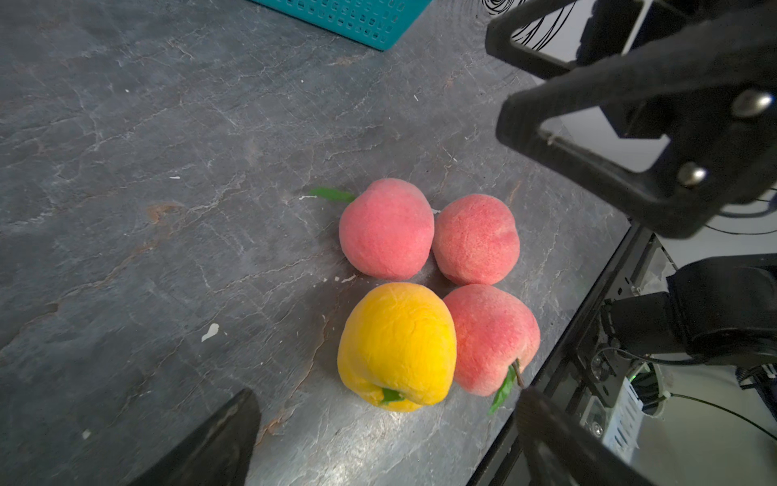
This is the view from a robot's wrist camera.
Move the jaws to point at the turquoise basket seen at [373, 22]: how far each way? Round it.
left: 1cm and up: 16cm
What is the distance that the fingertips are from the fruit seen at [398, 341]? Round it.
approximately 5cm
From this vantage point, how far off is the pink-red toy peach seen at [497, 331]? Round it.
approximately 18cm
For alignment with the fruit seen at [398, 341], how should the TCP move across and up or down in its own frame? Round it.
right: 1cm and down: 2cm
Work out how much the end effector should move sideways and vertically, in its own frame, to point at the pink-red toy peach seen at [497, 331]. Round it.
right: 7cm and down: 4cm
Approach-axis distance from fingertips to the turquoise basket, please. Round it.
approximately 32cm
